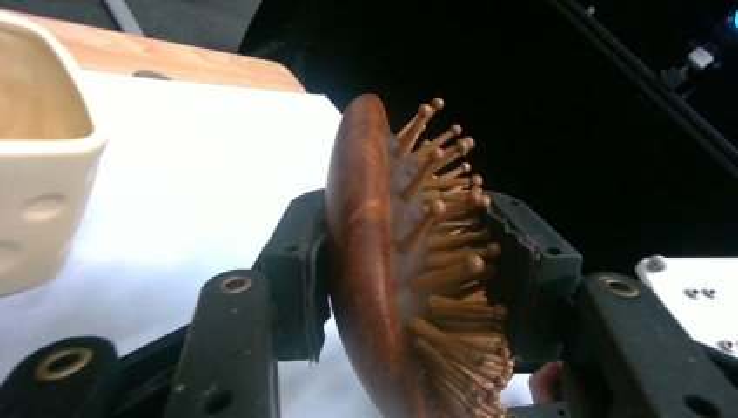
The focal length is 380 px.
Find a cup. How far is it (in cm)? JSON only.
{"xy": [53, 143], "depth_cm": 13.9}
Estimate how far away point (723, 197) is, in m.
0.838
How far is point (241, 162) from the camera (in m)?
0.369
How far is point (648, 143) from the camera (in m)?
0.892
